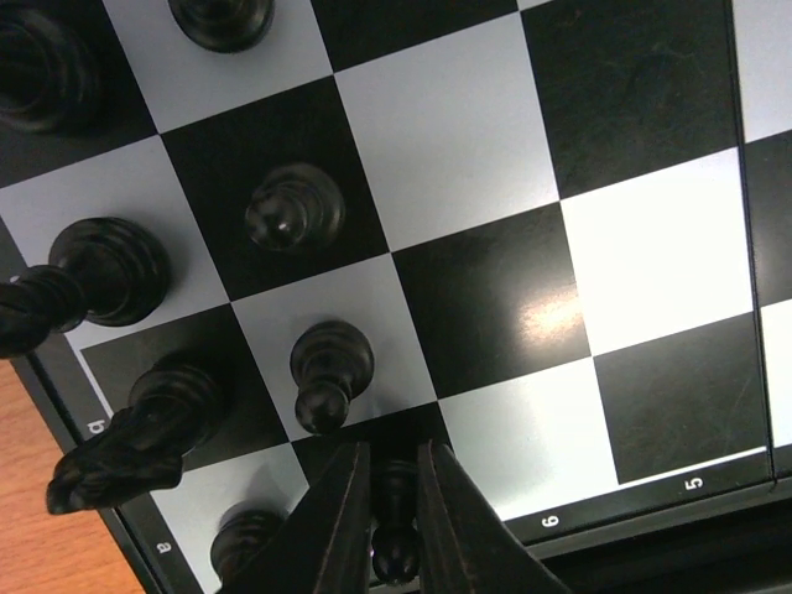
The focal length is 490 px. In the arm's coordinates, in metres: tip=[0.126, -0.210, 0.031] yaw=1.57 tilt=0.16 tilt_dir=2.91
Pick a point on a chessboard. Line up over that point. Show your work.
Chessboard: at (559, 271)
Going straight down, the gripper lands at: (395, 473)
Error right in the image ≈ 0.031 m
Error up in the image ≈ 0.039 m
Image right, in the arm's axes = (cos(yaw), sin(yaw)) = (cos(1.57), sin(1.57)) = (0.001, 1.000)
Image up, in the arm's axes = (-sin(yaw), cos(yaw)) = (-1.000, 0.001)
Move = error right × image right + error up × image up = 0.031 × (0.001, 1.000) + 0.039 × (-1.000, 0.001) = (-0.039, 0.031) m
Goal = tip + move = (0.126, -0.210) + (-0.039, 0.031) = (0.087, -0.179) m
Length of the move = √((-0.039)² + 0.031²) = 0.050 m
Lined up already (within 0.02 m)? 0.050 ≥ 0.02, so no
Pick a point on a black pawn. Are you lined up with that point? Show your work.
Black pawn: at (331, 355)
Going straight down, the gripper lands at: (395, 473)
Error right in the image ≈ -0.011 m
Error up in the image ≈ 0.027 m
Image right, in the arm's axes = (cos(yaw), sin(yaw)) = (cos(1.57), sin(1.57)) = (0.001, 1.000)
Image up, in the arm's axes = (-sin(yaw), cos(yaw)) = (-1.000, 0.001)
Move = error right × image right + error up × image up = -0.011 × (0.001, 1.000) + 0.027 × (-1.000, 0.001) = (-0.027, -0.011) m
Goal = tip + move = (0.126, -0.210) + (-0.027, -0.011) = (0.099, -0.221) m
Length of the move = √((-0.027)² + (-0.011)²) = 0.029 m
Lined up (within 0.02 m)? 0.029 ≥ 0.02, so no
